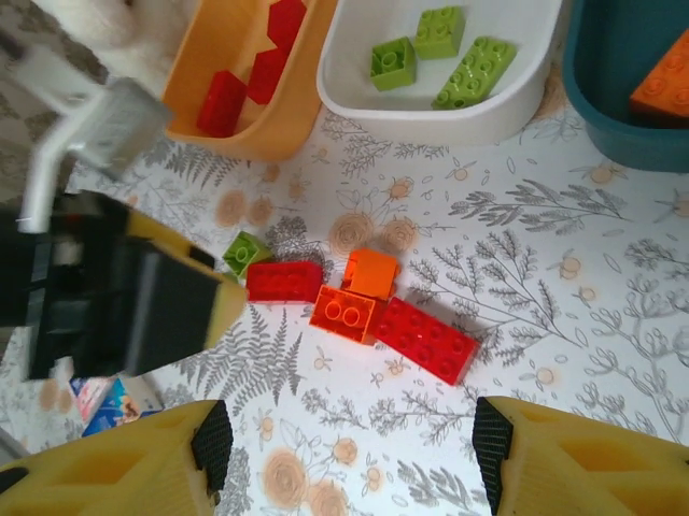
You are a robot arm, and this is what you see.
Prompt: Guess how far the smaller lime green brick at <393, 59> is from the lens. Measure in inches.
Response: Estimated at 13.5 in.

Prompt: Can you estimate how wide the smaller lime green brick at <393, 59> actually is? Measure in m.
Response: 0.036 m wide.

